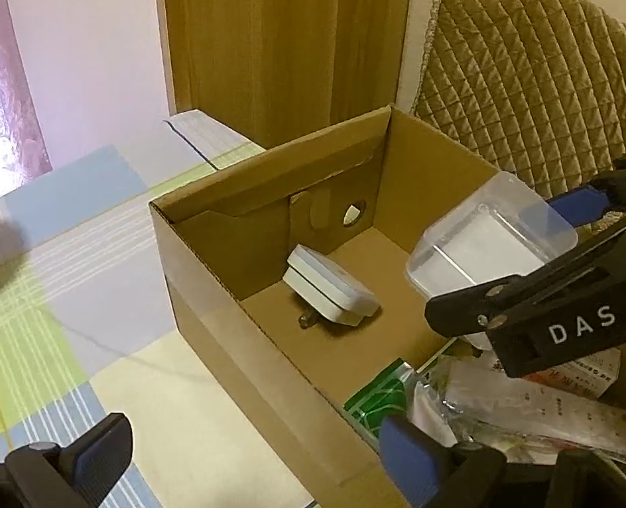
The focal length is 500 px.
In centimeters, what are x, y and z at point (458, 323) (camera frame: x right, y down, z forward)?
(5.9, 2.7, 19.2)

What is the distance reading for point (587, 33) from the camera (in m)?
0.577

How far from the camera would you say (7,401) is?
0.305 metres

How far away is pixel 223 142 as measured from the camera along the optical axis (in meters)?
0.562

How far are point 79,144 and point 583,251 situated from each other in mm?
1051

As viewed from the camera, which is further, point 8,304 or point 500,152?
point 500,152

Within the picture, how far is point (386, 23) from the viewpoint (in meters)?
0.814

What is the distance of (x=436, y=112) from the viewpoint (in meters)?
0.817

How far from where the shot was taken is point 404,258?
1.437 feet

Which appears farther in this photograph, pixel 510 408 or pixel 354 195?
pixel 354 195

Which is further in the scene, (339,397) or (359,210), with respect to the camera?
(359,210)

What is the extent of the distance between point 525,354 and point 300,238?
267 mm

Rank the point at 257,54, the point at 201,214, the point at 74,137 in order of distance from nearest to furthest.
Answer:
the point at 201,214
the point at 257,54
the point at 74,137

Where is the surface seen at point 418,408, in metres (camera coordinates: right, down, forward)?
(0.062, 0.088, 0.272)

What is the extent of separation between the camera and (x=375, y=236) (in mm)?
456

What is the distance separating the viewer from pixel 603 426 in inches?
10.50

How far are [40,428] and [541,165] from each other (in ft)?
2.431

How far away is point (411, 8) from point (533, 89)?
0.293 metres

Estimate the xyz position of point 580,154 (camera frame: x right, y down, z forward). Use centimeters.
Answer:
(40.2, -15.5, 65.5)

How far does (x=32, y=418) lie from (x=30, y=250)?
184mm

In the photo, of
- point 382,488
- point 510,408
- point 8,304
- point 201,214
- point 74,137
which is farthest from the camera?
point 74,137

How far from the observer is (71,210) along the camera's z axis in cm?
46.2

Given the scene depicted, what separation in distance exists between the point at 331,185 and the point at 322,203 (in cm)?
1.5
